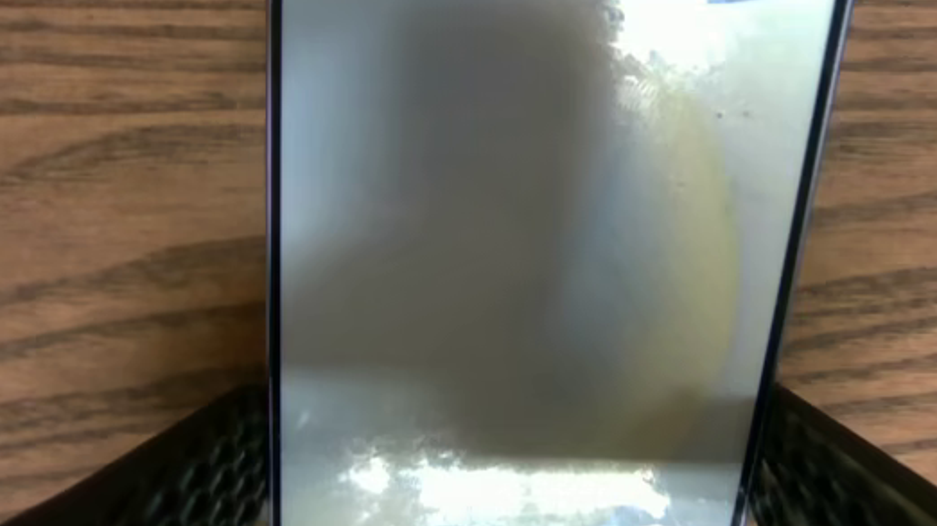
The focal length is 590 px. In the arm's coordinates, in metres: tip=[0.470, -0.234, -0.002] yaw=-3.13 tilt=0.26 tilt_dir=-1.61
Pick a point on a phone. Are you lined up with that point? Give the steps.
Phone: at (557, 49)
Where the gripper would land: (491, 419)
Error right in the image: about 0.008 m
Error up in the image: about 0.058 m
Image right, in the arm's axes = (cos(yaw), sin(yaw)) = (cos(-3.13), sin(-3.13)) = (-1.000, -0.012)
Image up, in the arm's axes = (-sin(yaw), cos(yaw)) = (0.012, -1.000)
Move = error right * image right + error up * image up = 0.008 * (-1.000, -0.012) + 0.058 * (0.012, -1.000) = (-0.007, -0.058) m
New position = tip + move = (0.470, -0.234) + (-0.007, -0.058) = (0.463, -0.292) m
Distance to move = sqrt((-0.007)^2 + (-0.058)^2) = 0.058 m
Lined up (within 0.02 m)? 0.058 >= 0.02, so no
